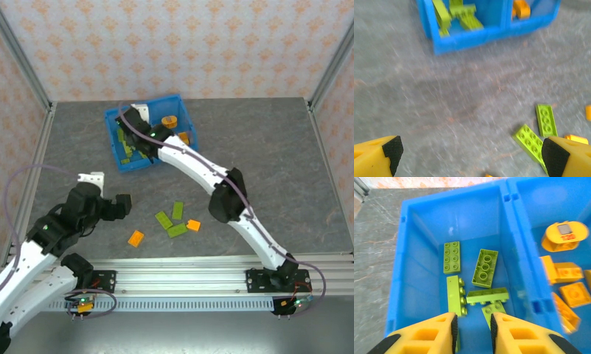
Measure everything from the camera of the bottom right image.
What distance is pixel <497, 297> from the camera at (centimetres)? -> around 21.3 centimetres
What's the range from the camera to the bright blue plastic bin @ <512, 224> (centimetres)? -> around 16.6 centimetres
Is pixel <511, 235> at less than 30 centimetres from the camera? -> yes
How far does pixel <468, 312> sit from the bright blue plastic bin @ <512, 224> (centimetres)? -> around 15.6 centimetres
